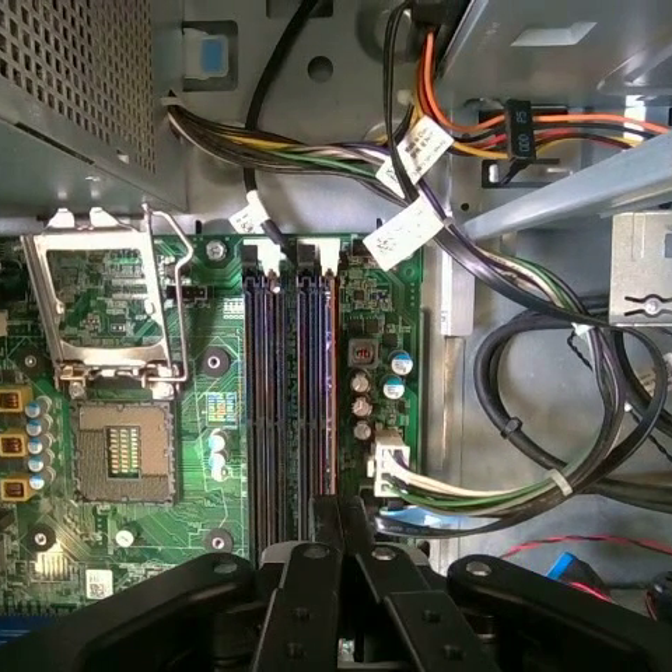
width of the CPU socket @ (123, 448):
1.6 in
camera depth of the CPU socket @ (123, 448):
8.8 in
